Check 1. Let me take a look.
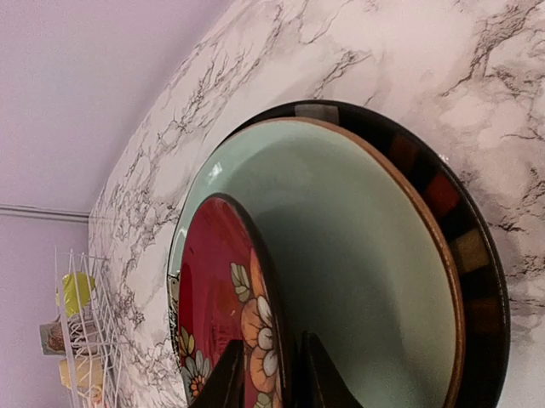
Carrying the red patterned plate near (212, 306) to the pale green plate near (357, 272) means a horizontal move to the right in the frame.
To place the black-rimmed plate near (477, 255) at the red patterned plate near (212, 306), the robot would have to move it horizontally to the left in the image.
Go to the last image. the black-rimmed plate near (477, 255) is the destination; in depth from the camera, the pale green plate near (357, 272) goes closer
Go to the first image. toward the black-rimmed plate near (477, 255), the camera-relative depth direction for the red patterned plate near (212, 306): closer
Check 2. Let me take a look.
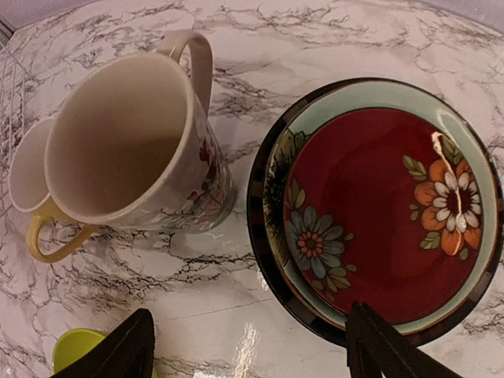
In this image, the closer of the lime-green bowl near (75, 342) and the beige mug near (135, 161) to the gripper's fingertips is the beige mug.
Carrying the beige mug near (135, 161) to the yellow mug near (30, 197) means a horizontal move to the left in the frame.
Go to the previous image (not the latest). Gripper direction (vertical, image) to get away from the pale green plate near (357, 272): down.
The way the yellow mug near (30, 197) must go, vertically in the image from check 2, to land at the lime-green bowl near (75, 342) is down.
